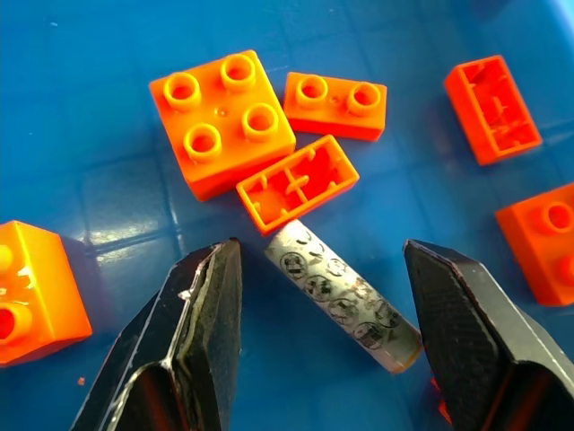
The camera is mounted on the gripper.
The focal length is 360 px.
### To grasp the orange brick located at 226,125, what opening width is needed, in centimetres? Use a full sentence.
From the image, the width of the orange brick located at 226,125 is estimated at 3.1 cm.

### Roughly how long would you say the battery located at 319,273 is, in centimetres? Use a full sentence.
Tip to tip, the battery located at 319,273 measures about 4.8 cm.

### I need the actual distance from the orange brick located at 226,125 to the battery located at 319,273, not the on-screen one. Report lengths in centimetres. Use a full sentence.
Measured point to point, the orange brick located at 226,125 and the battery located at 319,273 are 4.6 cm apart.

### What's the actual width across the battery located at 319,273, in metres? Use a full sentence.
The breadth of the battery located at 319,273 is about 0.013 m.

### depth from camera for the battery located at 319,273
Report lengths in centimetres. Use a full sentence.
From the lens, the battery located at 319,273 is about 9.2 cm away.

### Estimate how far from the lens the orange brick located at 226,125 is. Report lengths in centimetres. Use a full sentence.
The orange brick located at 226,125 is at a depth of 9.5 cm.

